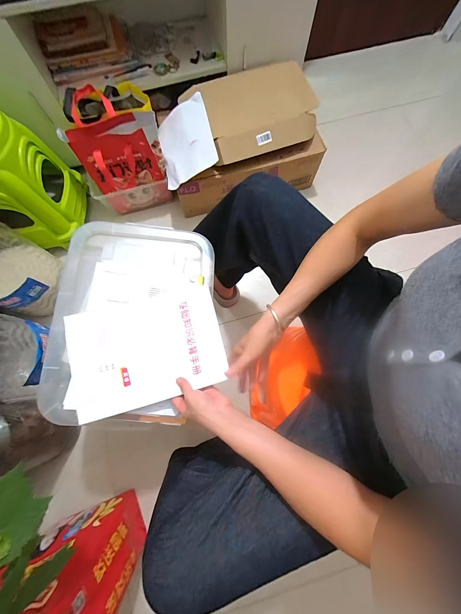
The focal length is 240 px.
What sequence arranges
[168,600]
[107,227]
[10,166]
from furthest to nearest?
[10,166], [107,227], [168,600]

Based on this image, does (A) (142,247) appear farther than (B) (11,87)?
No

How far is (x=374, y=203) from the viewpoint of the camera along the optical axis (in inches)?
12.82

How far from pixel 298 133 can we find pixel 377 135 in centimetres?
71.8

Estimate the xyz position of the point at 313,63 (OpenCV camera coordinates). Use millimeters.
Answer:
(452, -1318, 1280)

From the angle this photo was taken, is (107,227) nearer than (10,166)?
Yes

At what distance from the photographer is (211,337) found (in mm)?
471

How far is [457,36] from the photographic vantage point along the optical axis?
1.29m

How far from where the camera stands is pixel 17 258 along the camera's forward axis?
0.72 metres

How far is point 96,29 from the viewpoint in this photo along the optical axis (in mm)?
768

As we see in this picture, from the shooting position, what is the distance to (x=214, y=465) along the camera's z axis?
0.41m

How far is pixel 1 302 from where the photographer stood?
0.69 metres

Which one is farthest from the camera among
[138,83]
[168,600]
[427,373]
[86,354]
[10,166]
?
[138,83]

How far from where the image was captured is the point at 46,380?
0.47m

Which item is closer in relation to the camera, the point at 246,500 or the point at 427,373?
the point at 427,373

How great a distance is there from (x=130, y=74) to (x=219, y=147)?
0.39 m

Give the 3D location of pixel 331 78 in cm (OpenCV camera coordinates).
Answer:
(53.1, -120.6, 124.5)

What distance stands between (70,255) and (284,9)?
1.17 meters

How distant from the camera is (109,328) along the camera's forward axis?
0.48 metres

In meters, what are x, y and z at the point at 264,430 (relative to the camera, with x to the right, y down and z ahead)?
(0.053, 0.193, 0.369)

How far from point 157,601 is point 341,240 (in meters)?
0.55

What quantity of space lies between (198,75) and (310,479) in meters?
1.21

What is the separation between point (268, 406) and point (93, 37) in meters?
1.27
